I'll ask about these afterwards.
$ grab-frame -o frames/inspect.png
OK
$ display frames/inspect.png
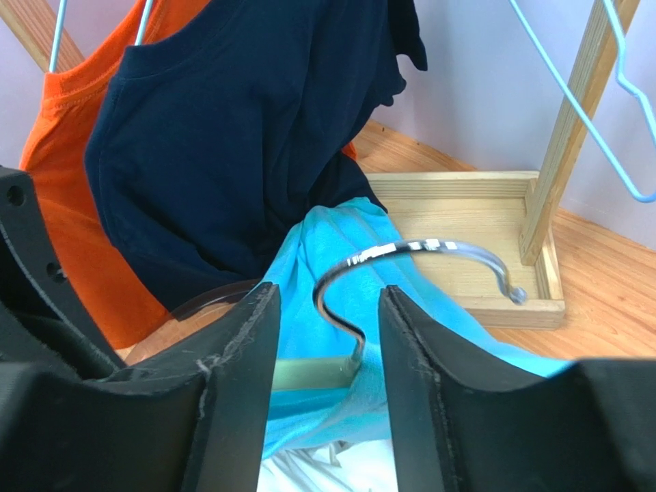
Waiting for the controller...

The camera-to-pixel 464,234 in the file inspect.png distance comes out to 67 cm.
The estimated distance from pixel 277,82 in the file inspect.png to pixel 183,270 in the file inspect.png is 21 cm.
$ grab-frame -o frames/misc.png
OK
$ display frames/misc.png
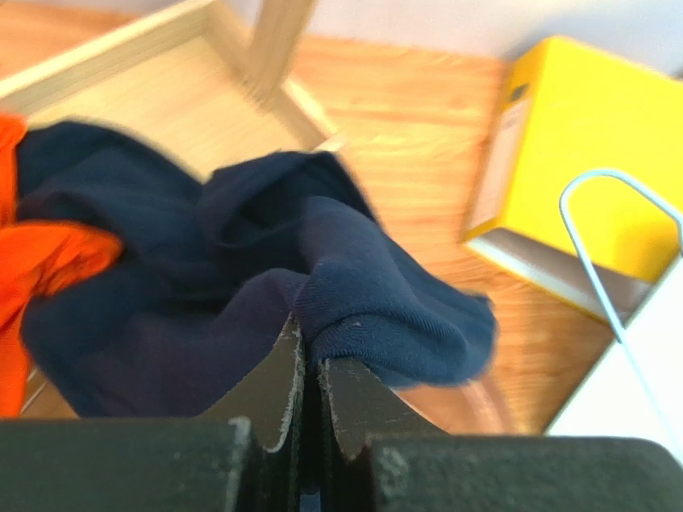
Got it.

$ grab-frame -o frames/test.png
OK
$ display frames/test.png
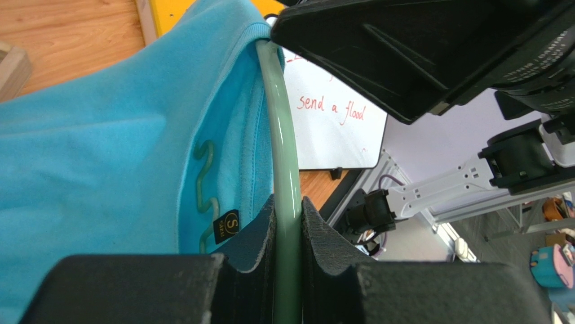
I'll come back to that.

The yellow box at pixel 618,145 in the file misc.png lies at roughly 65 cm from the camera.
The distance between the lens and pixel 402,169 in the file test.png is 95 cm.
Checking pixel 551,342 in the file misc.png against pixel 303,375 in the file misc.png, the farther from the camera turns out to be pixel 551,342 in the file misc.png.
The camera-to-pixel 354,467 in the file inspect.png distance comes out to 43 cm.
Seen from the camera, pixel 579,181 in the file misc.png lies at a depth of 61 cm.
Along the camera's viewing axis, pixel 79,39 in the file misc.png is 57 cm out.
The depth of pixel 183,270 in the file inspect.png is 44 cm.
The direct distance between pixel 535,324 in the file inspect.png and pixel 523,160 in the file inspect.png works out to 26 cm.
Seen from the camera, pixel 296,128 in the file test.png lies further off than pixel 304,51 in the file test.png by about 50 cm.
